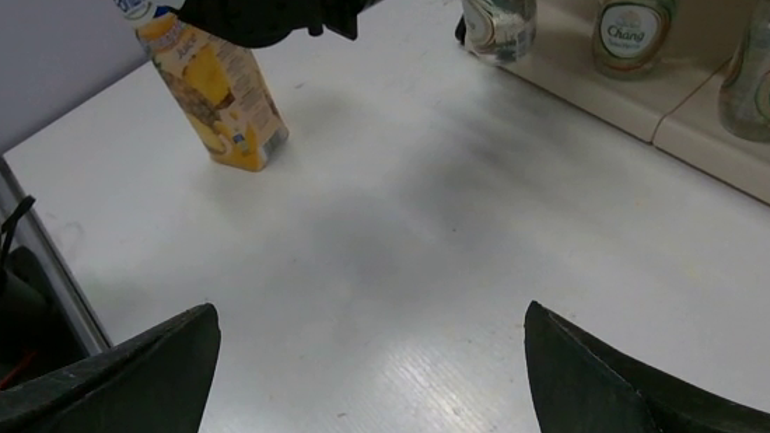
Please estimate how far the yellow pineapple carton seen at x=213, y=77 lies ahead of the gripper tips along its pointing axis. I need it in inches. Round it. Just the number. 13
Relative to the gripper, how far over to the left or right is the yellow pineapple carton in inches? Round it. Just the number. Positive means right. -6
